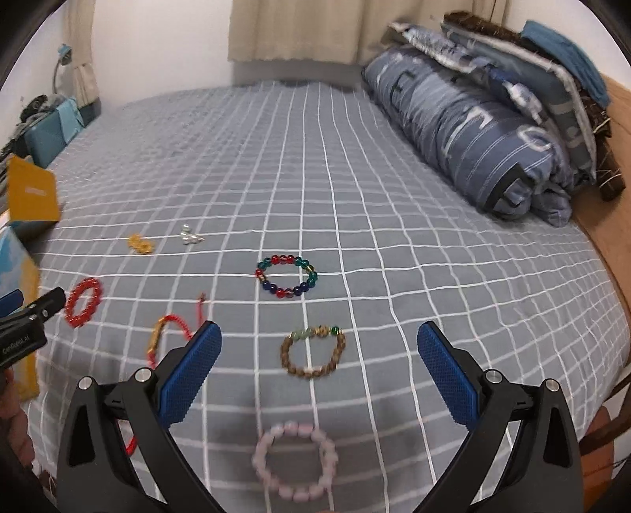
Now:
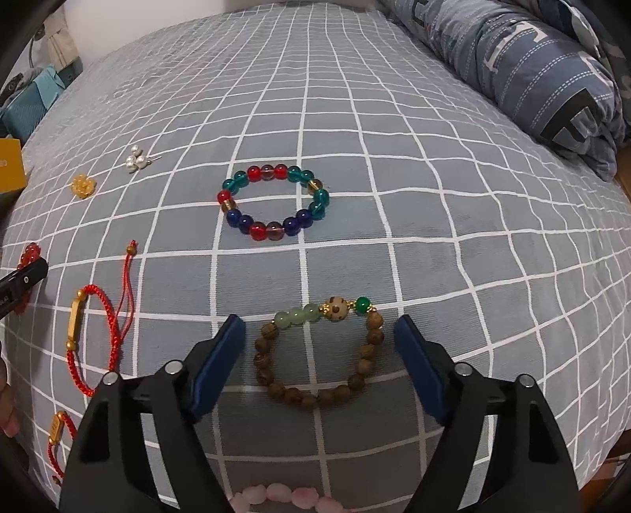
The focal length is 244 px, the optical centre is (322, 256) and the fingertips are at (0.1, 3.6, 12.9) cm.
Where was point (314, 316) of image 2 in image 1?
[311, 334]
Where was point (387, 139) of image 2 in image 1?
[353, 235]
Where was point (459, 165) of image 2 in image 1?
[398, 250]
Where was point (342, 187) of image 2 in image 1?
[325, 269]
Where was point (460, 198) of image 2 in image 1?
[396, 272]
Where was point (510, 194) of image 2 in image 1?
[433, 265]
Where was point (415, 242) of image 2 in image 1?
[364, 299]
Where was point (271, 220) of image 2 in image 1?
[286, 287]
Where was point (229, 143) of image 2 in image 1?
[256, 235]
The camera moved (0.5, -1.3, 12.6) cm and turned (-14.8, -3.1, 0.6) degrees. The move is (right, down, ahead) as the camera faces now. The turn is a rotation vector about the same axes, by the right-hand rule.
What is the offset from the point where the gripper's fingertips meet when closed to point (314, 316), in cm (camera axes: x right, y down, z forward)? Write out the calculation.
In image 1: (311, 334)
Lens distortion: too large to triangulate
Estimated depth ≈ 11.4 cm
Right of the camera = (x - centre x) × depth / focal length = (314 - 322) × 11.4 / 244 = -0.4 cm
Down from the camera = (y - centre y) × depth / focal length = (316 - 256) × 11.4 / 244 = 2.8 cm
Offset = (right, down, depth) - fingertips = (-0.4, 2.8, 11.4) - (0.1, 3.6, 12.9) = (-0.5, -0.8, -1.5) cm
Between the fingers? maybe
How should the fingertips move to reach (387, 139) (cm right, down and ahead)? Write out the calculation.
In image 1: (353, 235)
Lens distortion: too large to triangulate
Estimated depth ≈ 18.1 cm
Right of the camera ≈ 5.4 cm
Down from the camera ≈ -9.8 cm
Offset = (right, down, depth) - fingertips = (5.4, -9.8, 18.1) - (0.1, 3.6, 12.9) = (5.3, -13.4, 5.2) cm
Between the fingers? no
